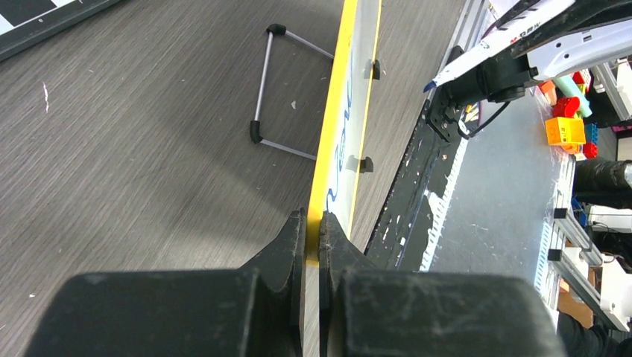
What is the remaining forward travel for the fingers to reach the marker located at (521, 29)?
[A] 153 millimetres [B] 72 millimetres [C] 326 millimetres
B
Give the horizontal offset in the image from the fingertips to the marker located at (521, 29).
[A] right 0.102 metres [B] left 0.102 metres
A
